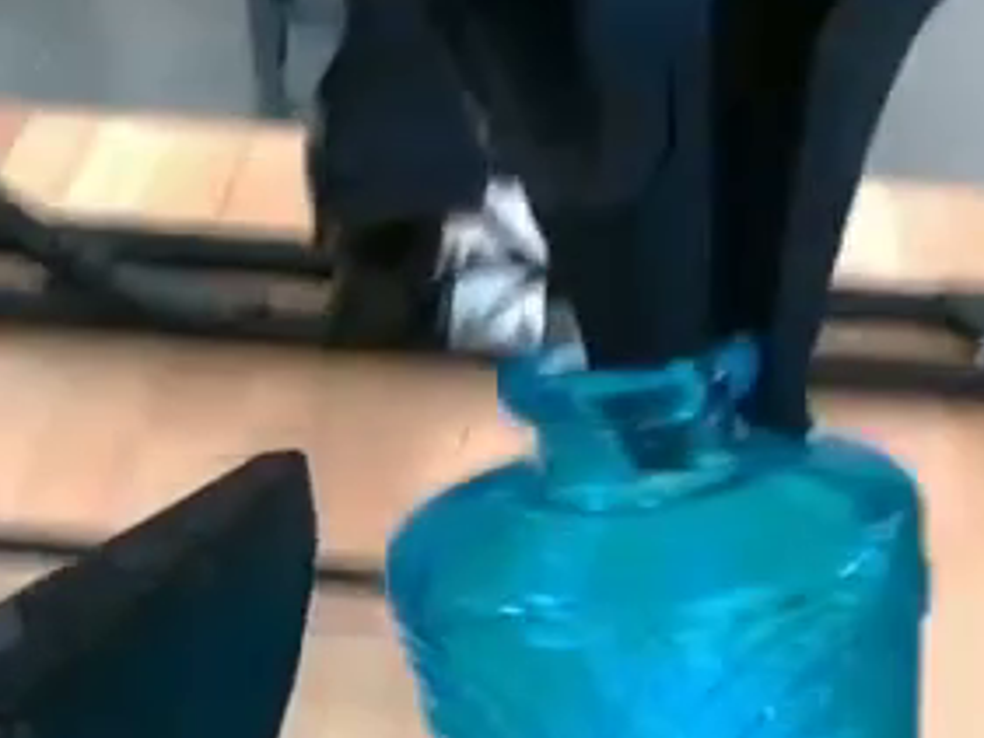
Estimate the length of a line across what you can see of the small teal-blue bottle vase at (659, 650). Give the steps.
Actual span ~ 5.9 cm
Opposite edges: (411, 650), (919, 650)
Apparent span = 919 - 411 = 508 px
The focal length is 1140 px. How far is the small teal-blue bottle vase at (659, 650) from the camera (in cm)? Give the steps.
Distance from the camera = focal length * actual span / apparent span = 1140 * 5.9 / 508 = 13.2 cm
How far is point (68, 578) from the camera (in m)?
0.080
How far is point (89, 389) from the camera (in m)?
0.586
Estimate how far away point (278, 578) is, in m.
0.096
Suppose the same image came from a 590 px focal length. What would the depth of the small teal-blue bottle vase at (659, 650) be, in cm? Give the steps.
Distance from the camera = focal length * actual span / apparent span = 590 * 5.9 / 508 = 6.9 cm
